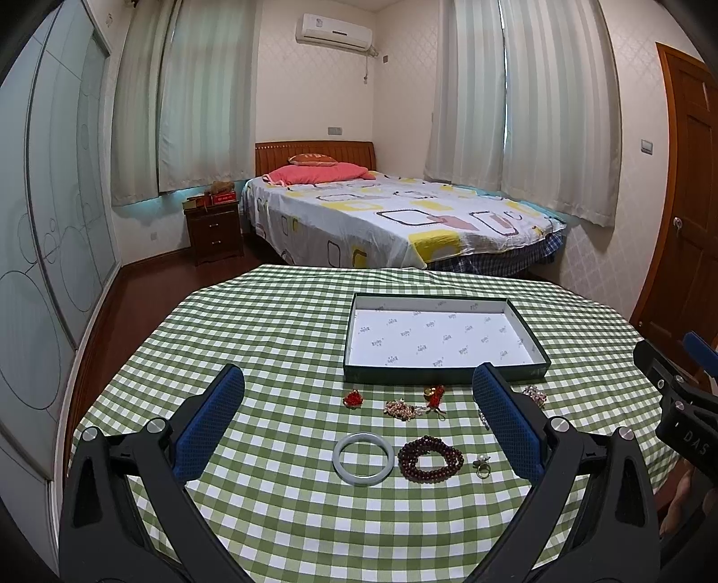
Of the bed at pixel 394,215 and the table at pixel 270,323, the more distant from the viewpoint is the bed.
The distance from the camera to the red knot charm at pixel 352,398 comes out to 345 millimeters.
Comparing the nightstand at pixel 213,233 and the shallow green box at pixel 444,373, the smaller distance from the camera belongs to the shallow green box.
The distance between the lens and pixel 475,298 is 546 millimeters.
